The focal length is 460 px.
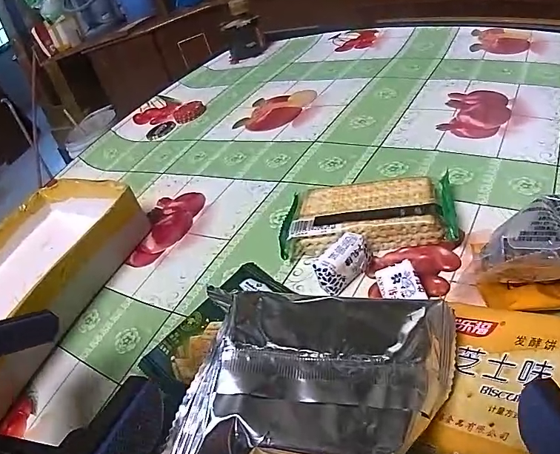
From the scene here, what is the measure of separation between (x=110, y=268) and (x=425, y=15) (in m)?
1.123

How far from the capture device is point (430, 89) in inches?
16.11

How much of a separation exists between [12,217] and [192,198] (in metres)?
0.221

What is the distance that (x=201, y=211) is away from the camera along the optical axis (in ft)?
1.186

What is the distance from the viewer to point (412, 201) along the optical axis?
0.262 m

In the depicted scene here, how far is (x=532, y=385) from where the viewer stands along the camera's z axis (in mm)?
92

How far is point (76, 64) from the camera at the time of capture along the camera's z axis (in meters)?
1.971

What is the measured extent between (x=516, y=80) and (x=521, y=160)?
0.475 feet

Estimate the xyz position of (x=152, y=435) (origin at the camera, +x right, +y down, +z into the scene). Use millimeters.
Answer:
(-32, 50, 100)

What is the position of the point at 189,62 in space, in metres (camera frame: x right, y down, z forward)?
(-0.334, -0.586, 1.537)

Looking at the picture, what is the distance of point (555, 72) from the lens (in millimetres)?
380

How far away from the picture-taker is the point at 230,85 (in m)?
0.580

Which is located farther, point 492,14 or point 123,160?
point 492,14

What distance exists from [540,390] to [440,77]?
1.312 ft

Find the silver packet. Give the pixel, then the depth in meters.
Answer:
(318, 380), 0.140 meters

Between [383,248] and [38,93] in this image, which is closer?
[383,248]

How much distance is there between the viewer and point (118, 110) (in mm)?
1824

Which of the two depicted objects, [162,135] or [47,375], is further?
[162,135]
